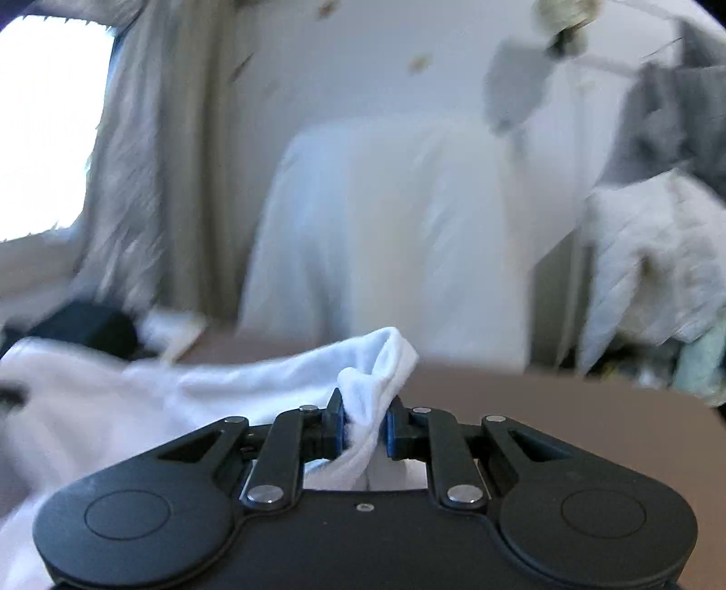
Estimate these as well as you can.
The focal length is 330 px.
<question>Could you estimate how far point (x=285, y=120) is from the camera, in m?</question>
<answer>It's about 1.223 meters away.</answer>
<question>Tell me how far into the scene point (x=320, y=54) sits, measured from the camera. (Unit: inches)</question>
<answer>About 42.5 inches.</answer>
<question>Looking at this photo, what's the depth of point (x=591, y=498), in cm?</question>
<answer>Roughly 4.8 centimeters from the viewpoint.</answer>
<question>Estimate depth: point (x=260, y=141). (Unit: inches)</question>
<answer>50.5 inches.</answer>
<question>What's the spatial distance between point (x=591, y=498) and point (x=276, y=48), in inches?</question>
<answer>roughly 67.2 inches</answer>
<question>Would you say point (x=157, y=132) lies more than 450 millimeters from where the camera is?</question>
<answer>Yes.</answer>
